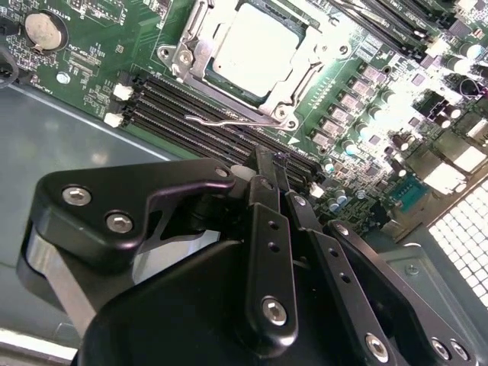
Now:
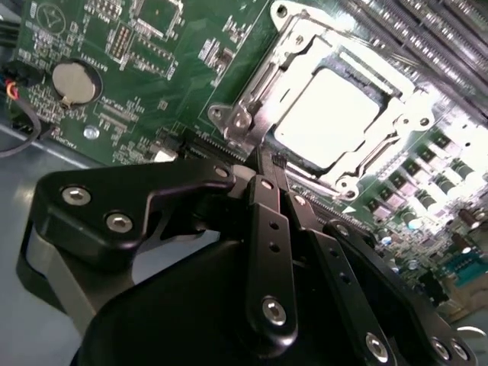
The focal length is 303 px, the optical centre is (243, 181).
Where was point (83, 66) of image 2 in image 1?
[49, 16]
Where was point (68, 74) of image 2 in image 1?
[37, 23]
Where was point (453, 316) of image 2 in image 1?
[398, 236]
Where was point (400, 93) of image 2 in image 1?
[318, 24]
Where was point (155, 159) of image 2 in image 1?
[114, 93]
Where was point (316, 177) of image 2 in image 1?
[257, 107]
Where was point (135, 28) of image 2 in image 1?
out of view
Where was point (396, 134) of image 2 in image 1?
[320, 63]
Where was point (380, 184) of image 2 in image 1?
[317, 113]
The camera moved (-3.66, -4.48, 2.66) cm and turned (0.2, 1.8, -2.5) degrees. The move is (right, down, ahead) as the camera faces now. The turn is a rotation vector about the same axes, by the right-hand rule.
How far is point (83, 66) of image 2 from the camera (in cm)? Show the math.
In image 1: (49, 16)
Lens distortion: small
With the camera's turn undone = (49, 16) rotated by (-0.2, -1.8, 2.5) degrees = (43, 5)
Parallax in y = 5 - 66 = -61 px
Pixels from centre = 5 - 181 = -176 px
Depth = (focal length * move down - pixels from centre * move ahead) / parallax = (303 * (-4.48) - (-176) * 2.66) / (-61) = (-1357.44 - (-468.16)) / (-61) = -889.28 / (-61) = 14.6 cm
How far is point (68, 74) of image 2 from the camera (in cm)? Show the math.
In image 1: (37, 23)
Lens distortion: small
With the camera's turn undone = (37, 23) rotated by (-0.2, -1.8, 2.5) degrees = (30, 12)
Parallax in y = 12 - 74 = -62 px
Pixels from centre = 12 - 181 = -169 px
Depth = (focal length * move down - pixels from centre * move ahead) / parallax = (303 * (-4.48) - (-169) * 2.66) / (-62) = (-1357.44 - (-449.54)) / (-62) = -907.9 / (-62) = 14.6 cm
